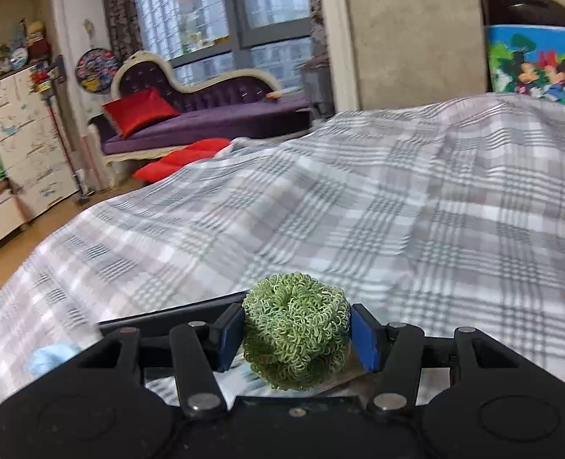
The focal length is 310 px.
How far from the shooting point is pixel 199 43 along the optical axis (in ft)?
6.301

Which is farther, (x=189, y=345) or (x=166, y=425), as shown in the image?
(x=189, y=345)

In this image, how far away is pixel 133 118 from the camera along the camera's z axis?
1734mm

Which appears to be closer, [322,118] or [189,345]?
[189,345]

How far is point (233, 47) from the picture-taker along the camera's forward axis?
1810mm

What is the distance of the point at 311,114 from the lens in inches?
46.89

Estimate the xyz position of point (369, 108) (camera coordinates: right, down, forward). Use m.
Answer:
(0.220, -0.311, 0.752)

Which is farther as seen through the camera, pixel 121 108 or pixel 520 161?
pixel 121 108

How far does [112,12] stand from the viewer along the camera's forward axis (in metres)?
1.735

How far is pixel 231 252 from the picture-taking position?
1.240 feet

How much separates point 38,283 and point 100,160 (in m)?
1.875

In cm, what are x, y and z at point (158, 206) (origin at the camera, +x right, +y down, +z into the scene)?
(-22.0, -4.0, 53.7)

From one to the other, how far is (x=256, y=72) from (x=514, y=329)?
1820mm

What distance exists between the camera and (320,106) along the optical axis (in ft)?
3.792

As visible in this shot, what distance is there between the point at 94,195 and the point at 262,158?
2.051 metres

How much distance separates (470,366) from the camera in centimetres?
6.2

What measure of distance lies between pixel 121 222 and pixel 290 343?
1.606ft

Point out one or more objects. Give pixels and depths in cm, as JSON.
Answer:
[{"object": "green scrubber", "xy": [295, 335], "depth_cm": 11.7}]
